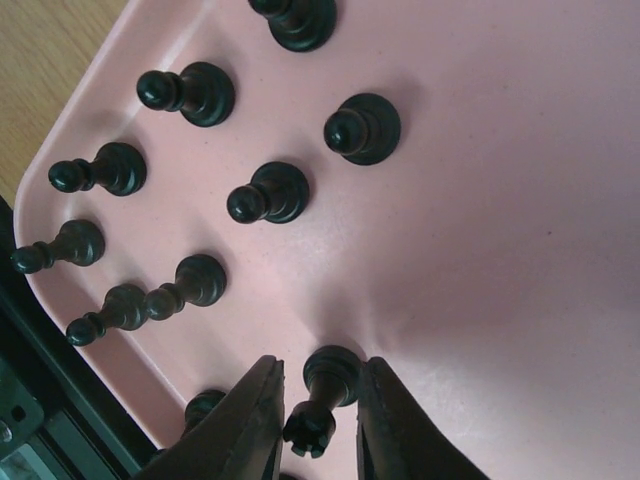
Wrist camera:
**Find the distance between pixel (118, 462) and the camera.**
16.9 cm

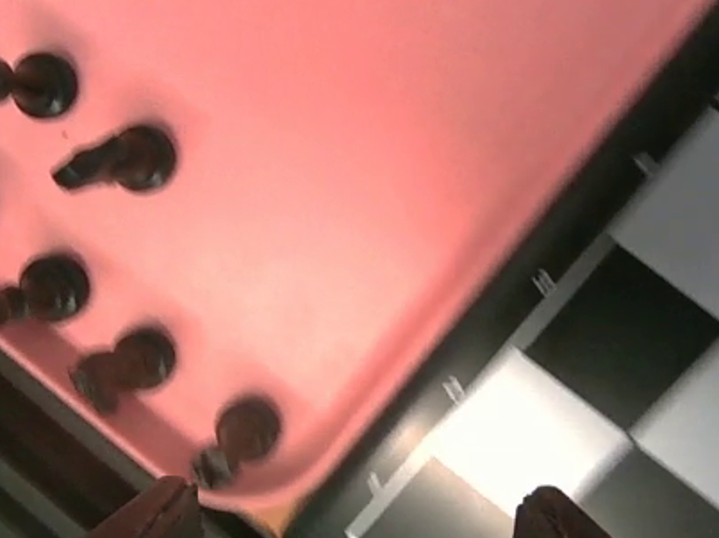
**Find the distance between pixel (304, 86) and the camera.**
16.8 cm

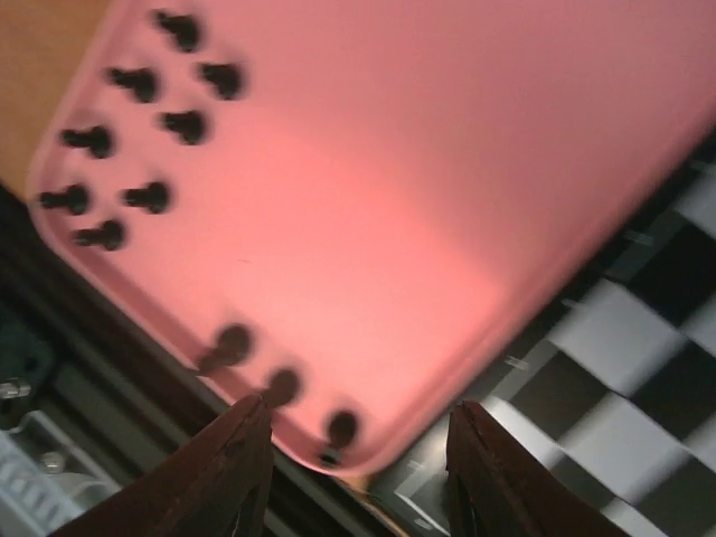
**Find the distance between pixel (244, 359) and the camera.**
21.5 cm

